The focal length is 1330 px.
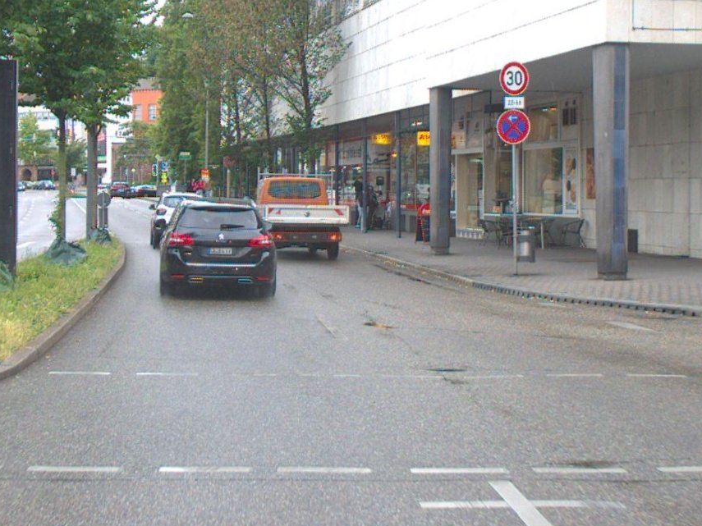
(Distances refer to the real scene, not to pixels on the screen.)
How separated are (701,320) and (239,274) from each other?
6343 mm

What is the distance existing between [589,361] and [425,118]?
25.8m

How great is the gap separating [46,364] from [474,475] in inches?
231

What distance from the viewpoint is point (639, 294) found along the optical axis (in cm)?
2051

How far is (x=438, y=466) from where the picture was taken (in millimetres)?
7674

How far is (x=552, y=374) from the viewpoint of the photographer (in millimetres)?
11940

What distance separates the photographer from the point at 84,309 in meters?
16.7

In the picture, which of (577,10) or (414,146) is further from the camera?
(414,146)

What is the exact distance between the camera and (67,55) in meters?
23.5

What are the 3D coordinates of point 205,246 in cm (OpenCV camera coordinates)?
(-209, -22, 1896)

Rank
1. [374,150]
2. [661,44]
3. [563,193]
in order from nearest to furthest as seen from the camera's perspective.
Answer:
[661,44] < [563,193] < [374,150]

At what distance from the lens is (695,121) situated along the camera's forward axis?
2785cm

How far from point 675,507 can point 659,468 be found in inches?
37.3

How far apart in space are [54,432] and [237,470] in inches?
66.3

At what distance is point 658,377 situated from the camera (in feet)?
38.6

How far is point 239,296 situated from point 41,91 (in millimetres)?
5656

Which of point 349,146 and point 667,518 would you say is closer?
point 667,518

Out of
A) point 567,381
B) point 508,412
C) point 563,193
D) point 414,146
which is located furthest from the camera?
point 414,146

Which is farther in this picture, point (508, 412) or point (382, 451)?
point (508, 412)

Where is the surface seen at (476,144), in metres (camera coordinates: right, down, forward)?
(3.68, -3.31, 39.07)

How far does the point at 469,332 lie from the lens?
16140 millimetres

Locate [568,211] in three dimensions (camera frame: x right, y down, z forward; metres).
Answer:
(5.57, -1.28, 34.43)

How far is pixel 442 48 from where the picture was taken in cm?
3127
